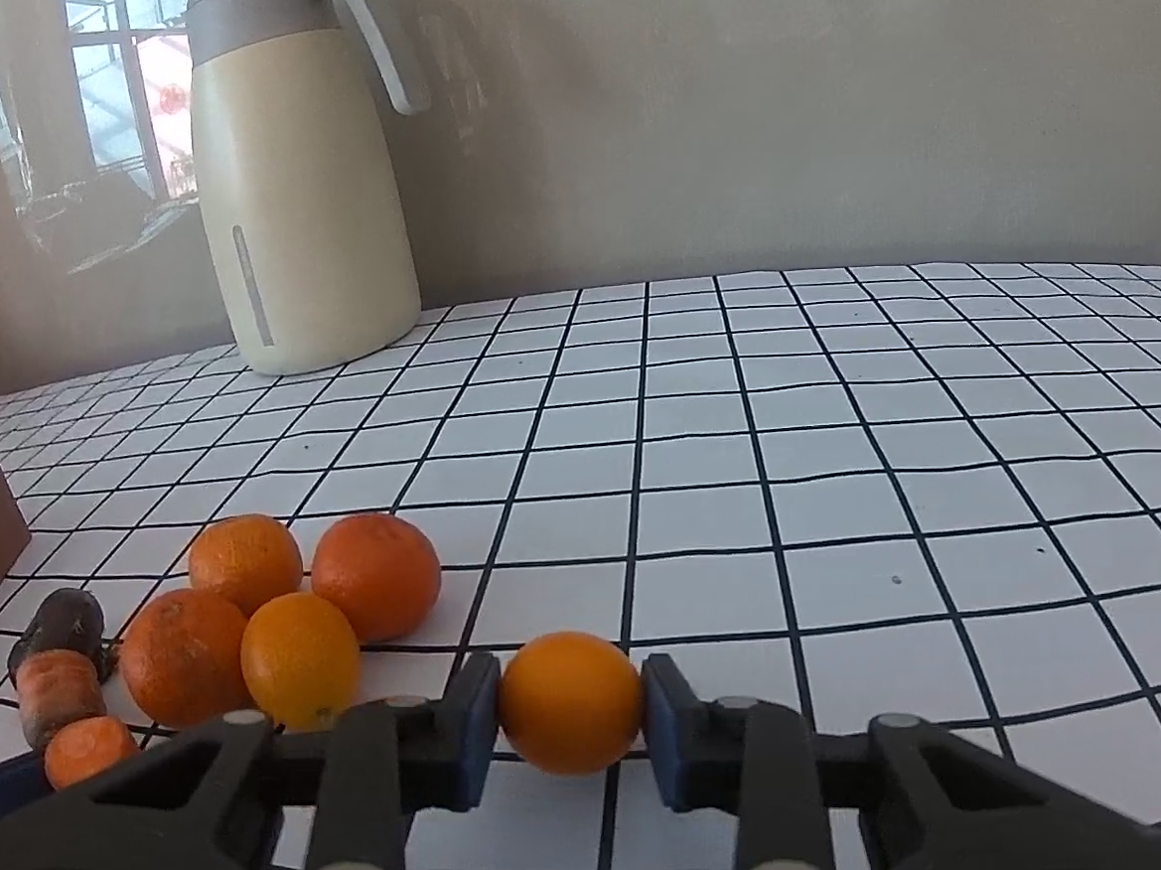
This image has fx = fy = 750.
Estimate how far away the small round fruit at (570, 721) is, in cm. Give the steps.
Real span ≈ 2.6 cm
Edge pixels: (570, 632), (570, 774)
Span in the image = 774 − 632 = 142 px
Depth = focal length × real span ÷ span in the image = 750 × 2.6 ÷ 142 = 13.7 cm
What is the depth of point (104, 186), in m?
0.528
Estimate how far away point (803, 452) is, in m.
0.276
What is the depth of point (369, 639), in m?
0.207
